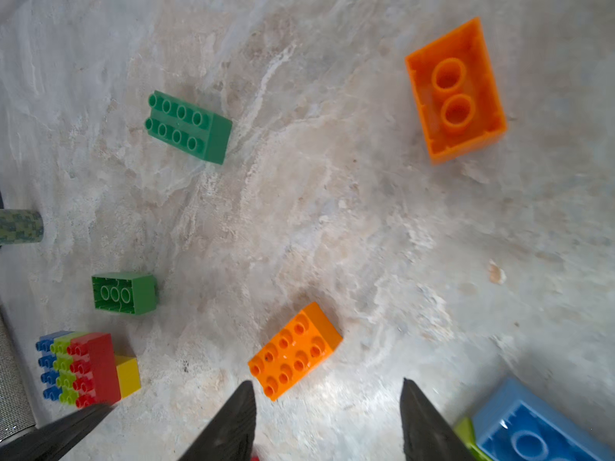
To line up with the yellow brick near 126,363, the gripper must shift left.
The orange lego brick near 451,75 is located 14.6 cm from the end effector's fingertips.
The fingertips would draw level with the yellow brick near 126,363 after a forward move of 12.8 cm.
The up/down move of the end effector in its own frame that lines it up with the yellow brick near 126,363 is 14.0 cm down.
